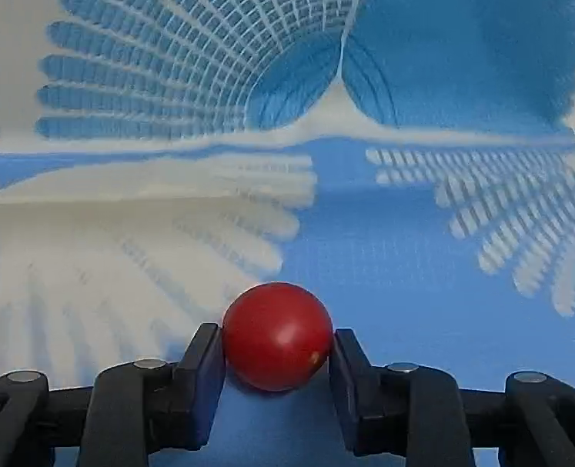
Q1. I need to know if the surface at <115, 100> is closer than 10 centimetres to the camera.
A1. No

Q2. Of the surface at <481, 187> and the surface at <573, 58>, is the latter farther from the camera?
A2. Yes

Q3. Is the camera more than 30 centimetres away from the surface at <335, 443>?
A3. No

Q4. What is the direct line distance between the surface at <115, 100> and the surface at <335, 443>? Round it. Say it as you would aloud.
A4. Eighteen centimetres

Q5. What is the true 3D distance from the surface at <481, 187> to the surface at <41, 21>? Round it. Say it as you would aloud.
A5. Twenty centimetres

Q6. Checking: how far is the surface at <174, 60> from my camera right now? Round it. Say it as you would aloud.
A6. Twenty-four centimetres

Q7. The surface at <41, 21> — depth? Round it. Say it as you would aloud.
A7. Twenty-two centimetres

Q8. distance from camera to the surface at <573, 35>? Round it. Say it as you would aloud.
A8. Twenty-five centimetres

